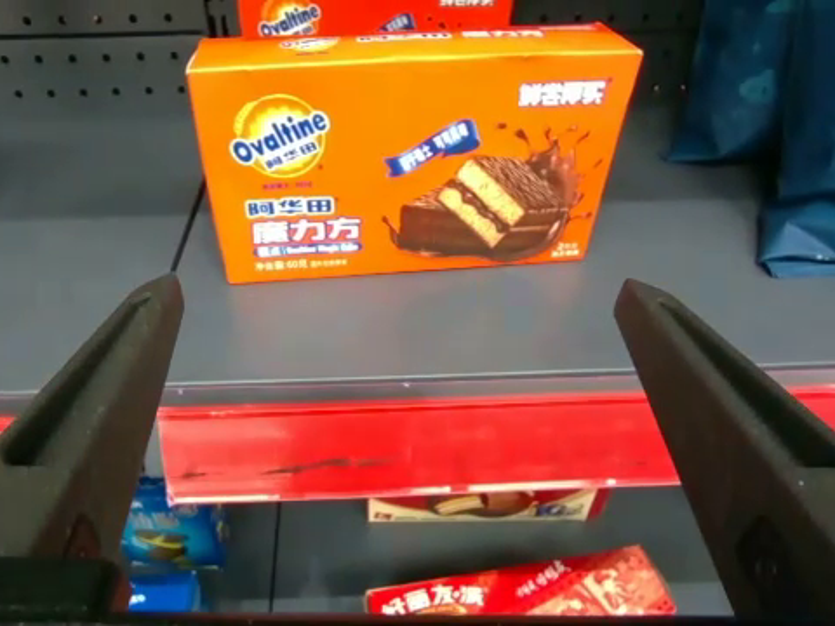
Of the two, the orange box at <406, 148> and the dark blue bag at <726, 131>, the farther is the dark blue bag.
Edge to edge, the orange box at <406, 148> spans 10.3 centimeters.
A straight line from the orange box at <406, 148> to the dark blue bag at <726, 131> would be 23.3 centimeters long.
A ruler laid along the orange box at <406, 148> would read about 17.4 centimeters.
